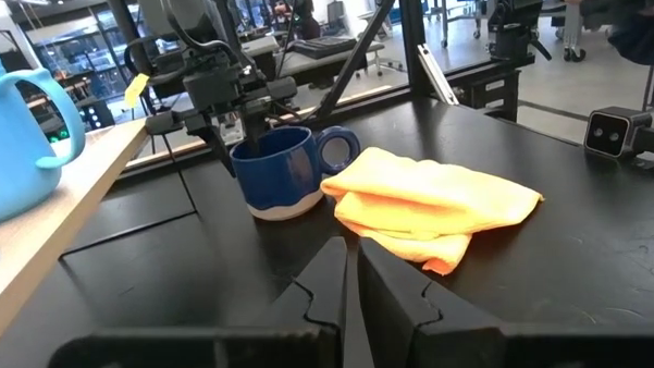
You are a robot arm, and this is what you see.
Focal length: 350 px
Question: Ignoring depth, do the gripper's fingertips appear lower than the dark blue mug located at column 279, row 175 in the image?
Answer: yes

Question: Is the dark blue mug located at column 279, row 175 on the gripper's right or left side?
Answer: left

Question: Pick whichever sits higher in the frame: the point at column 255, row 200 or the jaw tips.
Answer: the point at column 255, row 200

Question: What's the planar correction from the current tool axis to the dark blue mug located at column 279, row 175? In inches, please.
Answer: 2.2 inches left and 2.4 inches down

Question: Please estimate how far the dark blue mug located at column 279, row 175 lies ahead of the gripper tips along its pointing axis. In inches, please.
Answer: 11.1 inches

